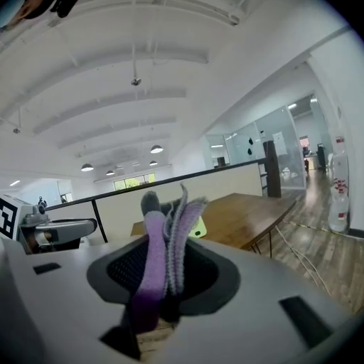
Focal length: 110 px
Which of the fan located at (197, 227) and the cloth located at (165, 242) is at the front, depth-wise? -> The cloth
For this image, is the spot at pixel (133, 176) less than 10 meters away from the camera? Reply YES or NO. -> YES
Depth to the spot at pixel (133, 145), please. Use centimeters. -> About 480.7 centimeters
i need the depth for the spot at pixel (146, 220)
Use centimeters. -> About 10.3 centimeters
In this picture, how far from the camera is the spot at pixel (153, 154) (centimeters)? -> About 597.8 centimeters
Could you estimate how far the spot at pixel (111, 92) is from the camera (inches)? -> About 80.9 inches
